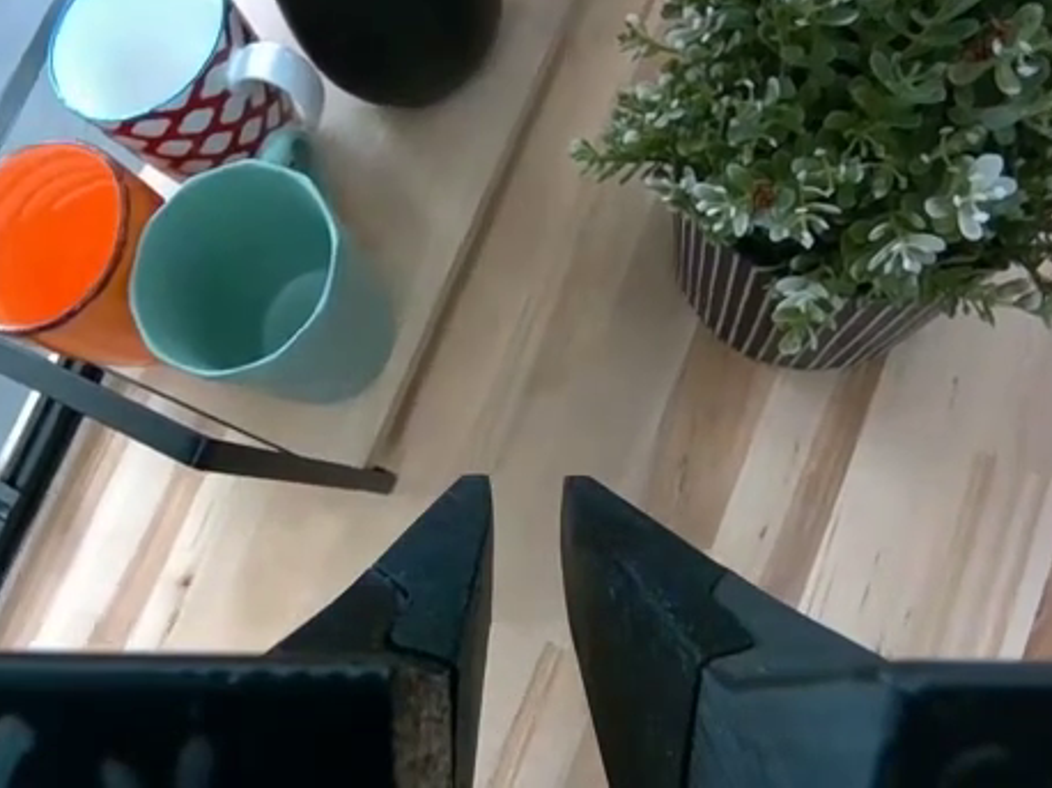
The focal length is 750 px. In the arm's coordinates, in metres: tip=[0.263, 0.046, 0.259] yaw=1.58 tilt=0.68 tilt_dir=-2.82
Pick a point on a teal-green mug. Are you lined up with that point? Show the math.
Teal-green mug: pixel (244, 272)
Where the gripper would land if lowered vertically: (626, 574)
Offset right in the image ≈ -0.160 m
Offset up in the image ≈ 0.134 m
Image right, in the arm's axes = (cos(yaw), sin(yaw)) = (cos(1.58), sin(1.58)) = (-0.009, 1.000)
Image up, in the arm's axes = (-sin(yaw), cos(yaw)) = (-1.000, -0.009)
Move = offset right × image right + offset up × image up = -0.160 × (-0.009, 1.000) + 0.134 × (-1.000, -0.009) = (-0.133, -0.161) m
Target = tip + move = (0.263, 0.046) + (-0.133, -0.161) = (0.130, -0.115) m
Length of the move = √((-0.133)² + (-0.161)²) = 0.209 m
Lined up (within 0.02 m)? 0.209 ≥ 0.02, so no
